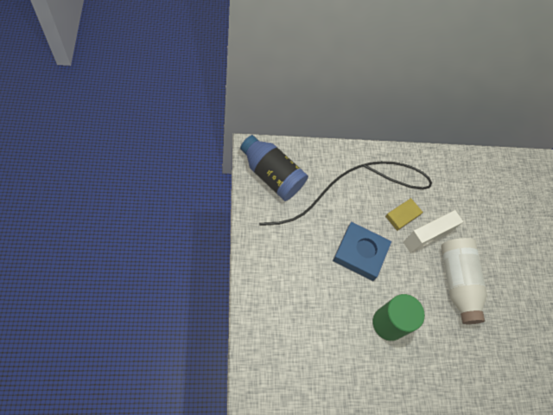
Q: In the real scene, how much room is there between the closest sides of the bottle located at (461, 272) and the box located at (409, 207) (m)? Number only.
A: 0.056
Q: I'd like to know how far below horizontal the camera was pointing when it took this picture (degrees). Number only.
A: 64
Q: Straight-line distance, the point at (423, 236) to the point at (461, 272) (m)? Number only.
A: 0.071
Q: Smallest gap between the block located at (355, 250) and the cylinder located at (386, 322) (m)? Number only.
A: 0.038
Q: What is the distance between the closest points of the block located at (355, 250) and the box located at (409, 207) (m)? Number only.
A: 0.030
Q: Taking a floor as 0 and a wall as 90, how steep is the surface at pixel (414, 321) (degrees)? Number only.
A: 0
